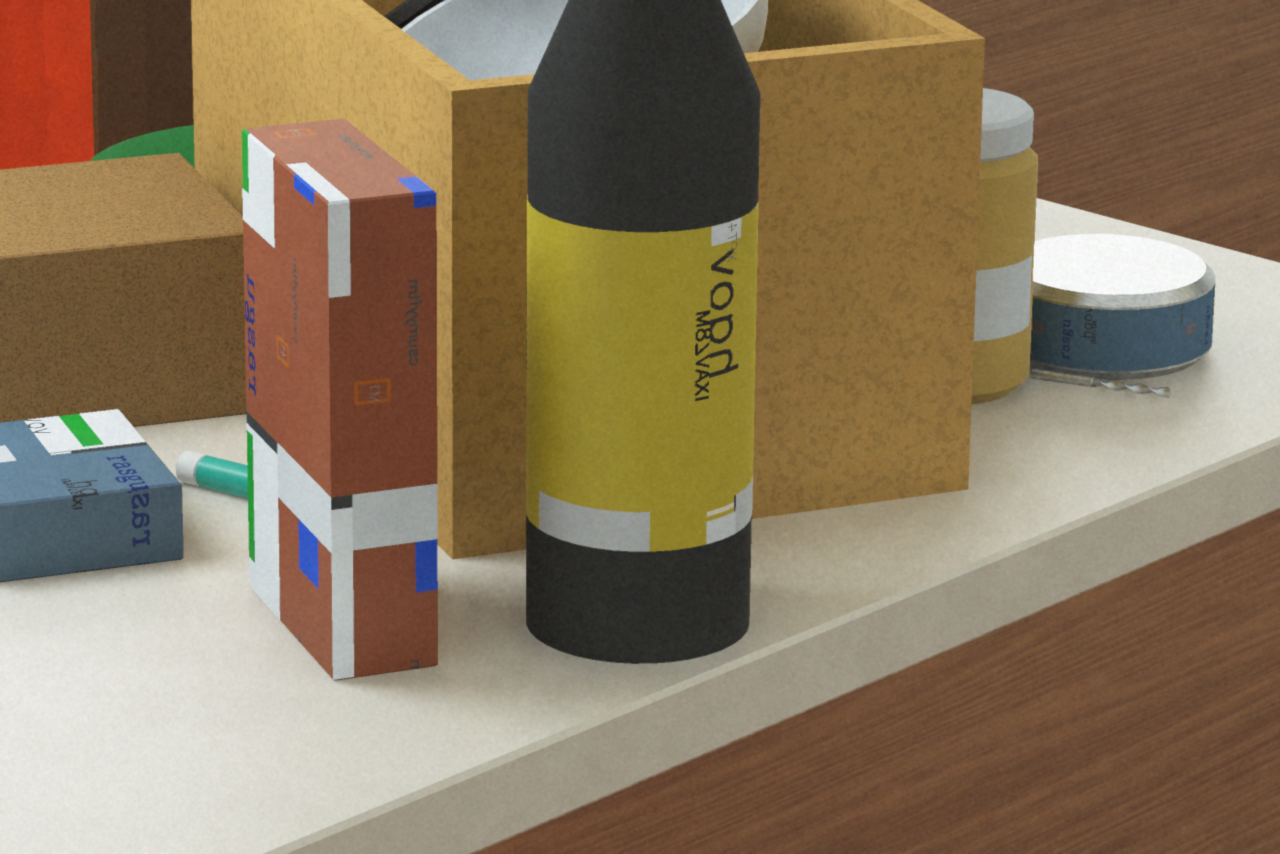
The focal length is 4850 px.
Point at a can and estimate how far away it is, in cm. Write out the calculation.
Position in the image: (1119, 307)
Opposite edges: (1032, 304), (1213, 311)
Span in the image = √((1213 - 1032)² + (311 - 304)²) = 181 px
Real span ≈ 7.3 cm
Distance from the camera = focal length · real span / span in the image = 4850 · 7.3 / 181 = 195.6 cm
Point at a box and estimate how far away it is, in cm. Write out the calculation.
Position in the image: (341, 395)
Opposite edges: (338, 119), (347, 678)
Span in the image = √((347 - 338)² + (678 - 119)²) = 559 px
Real span ≈ 18.6 cm
Distance from the camera = focal length · real span / span in the image = 4850 · 18.6 / 559 = 161.4 cm
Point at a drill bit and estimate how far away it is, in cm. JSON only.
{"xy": [1096, 382], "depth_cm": 187.5}
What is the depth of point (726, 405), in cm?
159.3
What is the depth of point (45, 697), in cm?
157.8
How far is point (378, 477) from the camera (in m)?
1.575
